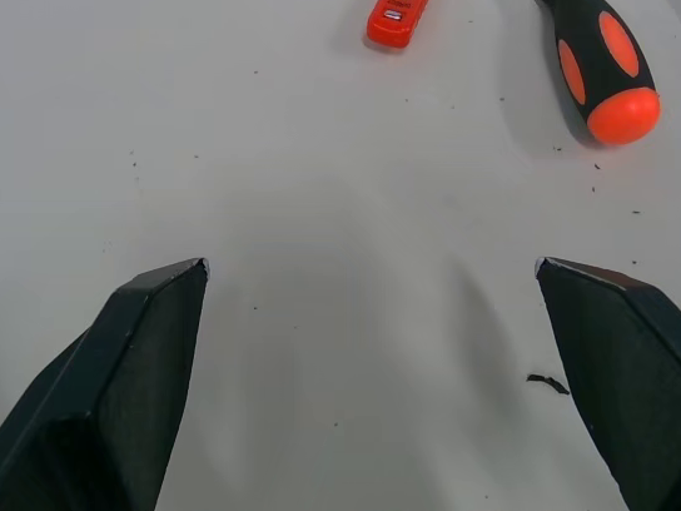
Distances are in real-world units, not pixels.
- Can you estimate how far the point at column 198, row 224 is from the point at column 513, row 154?
- 10.3 centimetres
- what is distance of the point at column 476, row 281 to the camera
- 14.4 centimetres
- Which is the more distant of the point at column 513, row 154 and the point at column 148, row 314?
- The point at column 513, row 154
